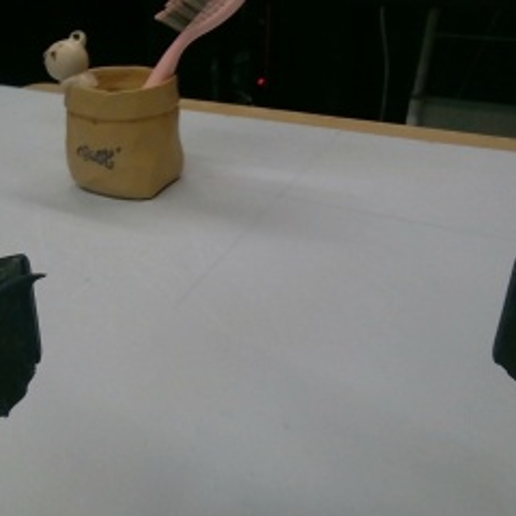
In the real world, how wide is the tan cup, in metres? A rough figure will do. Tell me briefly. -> 0.08 metres
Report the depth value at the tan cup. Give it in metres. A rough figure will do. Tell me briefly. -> Roughly 0.31 metres from the viewpoint.
